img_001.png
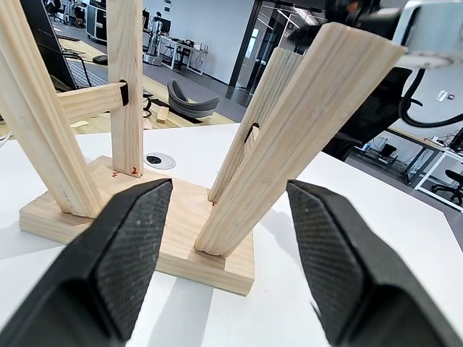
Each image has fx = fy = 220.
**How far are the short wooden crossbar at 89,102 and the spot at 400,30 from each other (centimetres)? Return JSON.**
{"estimate_cm": 32.1}

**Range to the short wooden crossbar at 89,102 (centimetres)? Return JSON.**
{"estimate_cm": 19.3}

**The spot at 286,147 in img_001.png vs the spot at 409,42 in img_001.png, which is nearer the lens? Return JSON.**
{"estimate": "spot at 286,147 in img_001.png"}

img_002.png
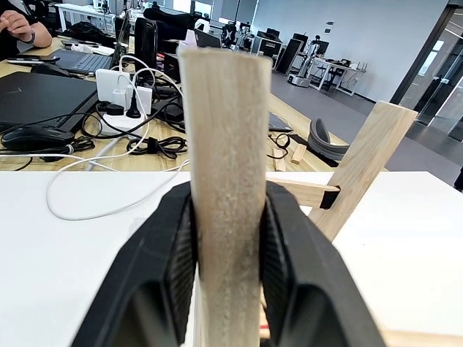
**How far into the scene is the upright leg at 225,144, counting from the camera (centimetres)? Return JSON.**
{"estimate_cm": 6.5}

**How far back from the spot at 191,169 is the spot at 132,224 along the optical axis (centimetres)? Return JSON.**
{"estimate_cm": 23.6}

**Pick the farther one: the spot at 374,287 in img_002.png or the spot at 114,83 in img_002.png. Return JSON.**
{"estimate": "spot at 114,83 in img_002.png"}

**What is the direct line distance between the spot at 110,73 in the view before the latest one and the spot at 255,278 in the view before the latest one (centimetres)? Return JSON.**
{"estimate_cm": 27.6}

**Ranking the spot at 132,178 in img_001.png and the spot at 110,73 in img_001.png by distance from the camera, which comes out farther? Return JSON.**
{"estimate": "spot at 132,178 in img_001.png"}

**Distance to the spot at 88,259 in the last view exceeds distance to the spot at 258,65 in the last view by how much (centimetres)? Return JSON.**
{"estimate_cm": 18.9}

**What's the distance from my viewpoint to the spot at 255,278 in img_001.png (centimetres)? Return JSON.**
{"estimate_cm": 25.6}

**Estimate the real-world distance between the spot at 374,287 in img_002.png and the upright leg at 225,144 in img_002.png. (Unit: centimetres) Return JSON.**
{"estimate_cm": 36.3}

